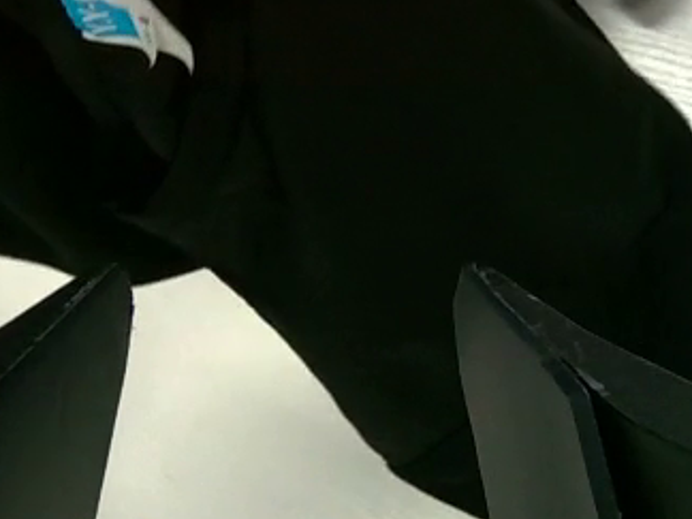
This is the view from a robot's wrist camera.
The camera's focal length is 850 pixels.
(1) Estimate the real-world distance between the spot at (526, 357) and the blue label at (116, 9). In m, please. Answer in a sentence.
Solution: The actual distance between the spot at (526, 357) and the blue label at (116, 9) is close to 0.105 metres.
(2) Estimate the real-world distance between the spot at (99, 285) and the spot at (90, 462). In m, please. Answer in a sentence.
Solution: The actual distance between the spot at (99, 285) and the spot at (90, 462) is close to 0.027 metres.
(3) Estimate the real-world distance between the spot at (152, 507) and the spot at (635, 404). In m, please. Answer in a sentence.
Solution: The actual distance between the spot at (152, 507) and the spot at (635, 404) is close to 0.413 metres.
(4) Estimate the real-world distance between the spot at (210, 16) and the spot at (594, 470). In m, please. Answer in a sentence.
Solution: The actual distance between the spot at (210, 16) and the spot at (594, 470) is close to 0.134 metres.
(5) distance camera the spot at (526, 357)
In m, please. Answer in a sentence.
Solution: The depth of the spot at (526, 357) is 0.107 metres.
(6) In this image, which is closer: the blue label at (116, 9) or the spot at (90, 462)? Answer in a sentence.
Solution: Of the blue label at (116, 9) and the spot at (90, 462), the lower depth value goes to the spot at (90, 462).
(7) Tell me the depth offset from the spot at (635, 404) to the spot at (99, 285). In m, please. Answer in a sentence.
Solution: The distance from the camera to the spot at (99, 285) minus the distance to the spot at (635, 404) comes out to 0.045 metres.
